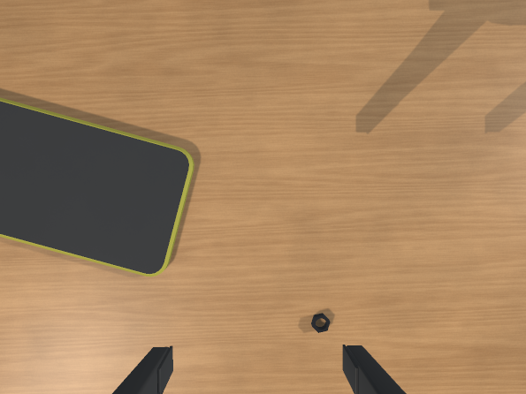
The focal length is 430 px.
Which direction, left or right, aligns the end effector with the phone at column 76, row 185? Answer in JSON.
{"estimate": "left"}
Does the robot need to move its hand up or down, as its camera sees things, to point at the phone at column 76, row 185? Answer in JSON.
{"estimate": "up"}
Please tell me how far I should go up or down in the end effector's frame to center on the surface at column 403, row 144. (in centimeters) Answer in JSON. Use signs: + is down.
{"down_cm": -8.1}
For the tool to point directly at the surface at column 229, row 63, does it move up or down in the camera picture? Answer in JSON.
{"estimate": "up"}
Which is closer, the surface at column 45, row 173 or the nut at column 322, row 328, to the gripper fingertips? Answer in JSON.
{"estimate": "nut at column 322, row 328"}
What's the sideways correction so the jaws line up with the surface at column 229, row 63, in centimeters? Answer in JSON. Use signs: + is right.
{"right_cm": -1.6}
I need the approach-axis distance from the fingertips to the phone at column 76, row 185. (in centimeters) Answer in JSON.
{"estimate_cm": 11.3}
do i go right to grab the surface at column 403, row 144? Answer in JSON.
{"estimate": true}
